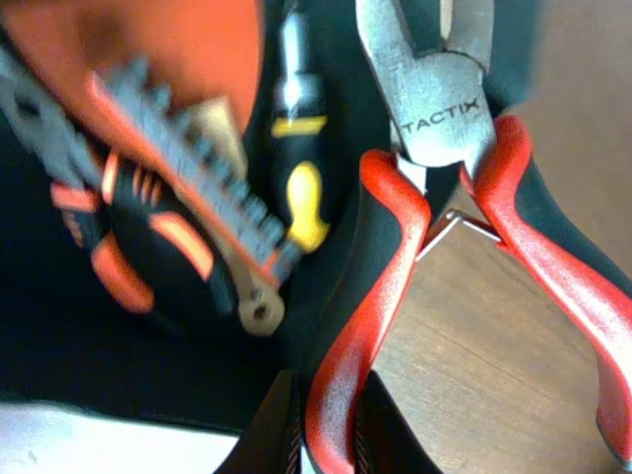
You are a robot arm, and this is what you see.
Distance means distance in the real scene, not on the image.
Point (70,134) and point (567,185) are 345 mm apart.
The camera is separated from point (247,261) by 213 mm.
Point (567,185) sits 346 mm from the camera.
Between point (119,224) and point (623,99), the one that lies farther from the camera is point (623,99).
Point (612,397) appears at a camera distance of 83 mm.
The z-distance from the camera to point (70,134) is 177 mm.
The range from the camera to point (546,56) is 287 mm.
